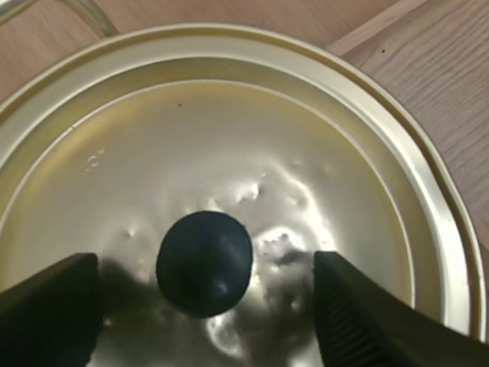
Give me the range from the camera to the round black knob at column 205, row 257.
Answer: 10.3 cm
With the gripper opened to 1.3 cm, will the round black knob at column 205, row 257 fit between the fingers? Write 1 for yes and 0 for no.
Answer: 0
